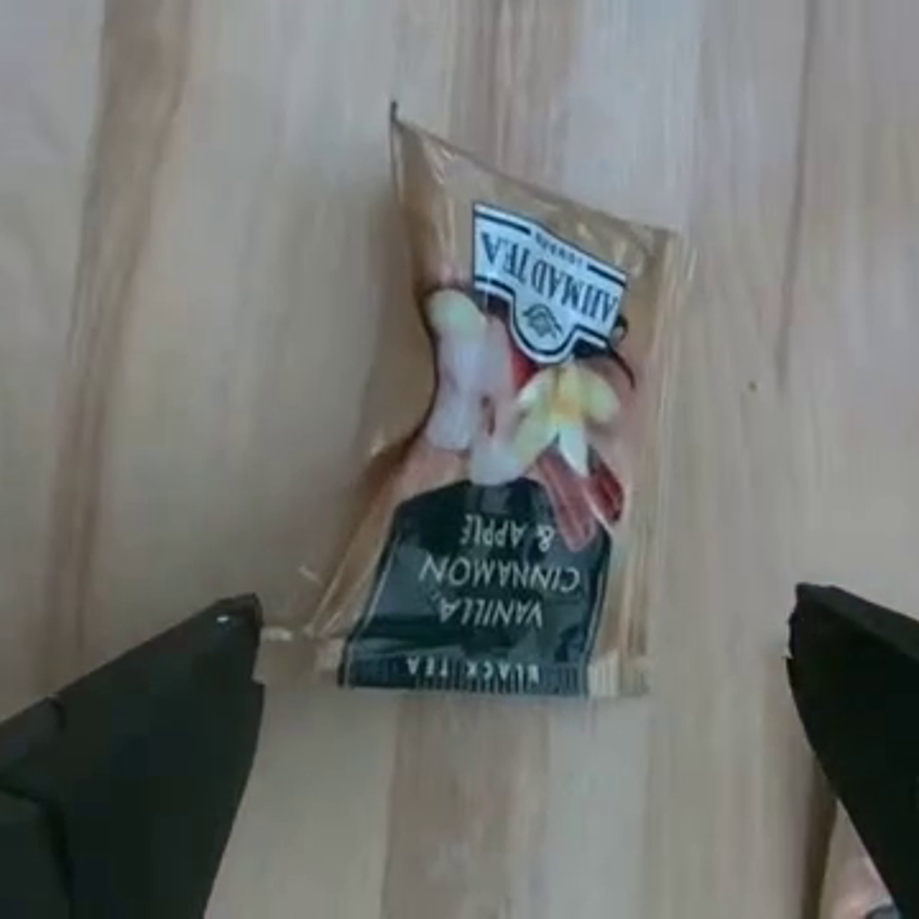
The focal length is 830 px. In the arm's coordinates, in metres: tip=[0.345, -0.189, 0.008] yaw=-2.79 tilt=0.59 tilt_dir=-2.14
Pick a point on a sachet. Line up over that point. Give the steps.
Sachet: pixel (501, 422)
Where the gripper would land: (497, 605)
Offset right in the image ~ -0.001 m
Offset up in the image ~ 0.025 m
Image right, in the arm's axes = (cos(yaw), sin(yaw)) = (cos(-2.79), sin(-2.79)) = (-0.939, -0.344)
Image up, in the arm's axes = (-sin(yaw), cos(yaw)) = (0.344, -0.939)
Move = offset right * image right + offset up * image up = -0.001 * (-0.939, -0.344) + 0.025 * (0.344, -0.939) = (0.010, -0.023) m
Target = tip + move = (0.345, -0.189) + (0.010, -0.023) = (0.355, -0.212) m
Distance to move = sqrt(0.010**2 + (-0.023)**2) = 0.025 m
Lined up to begin with (within 0.02 m)? 0.025 >= 0.02, so no
